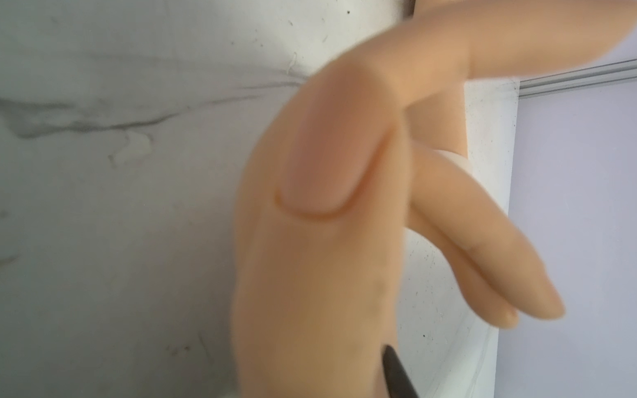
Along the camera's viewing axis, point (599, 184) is 21.9 in out.
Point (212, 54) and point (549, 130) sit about 32.5 in from each other.
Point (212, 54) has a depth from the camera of 3.5 in.
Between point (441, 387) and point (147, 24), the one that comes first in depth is point (147, 24).
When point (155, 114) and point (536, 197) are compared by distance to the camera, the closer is point (155, 114).
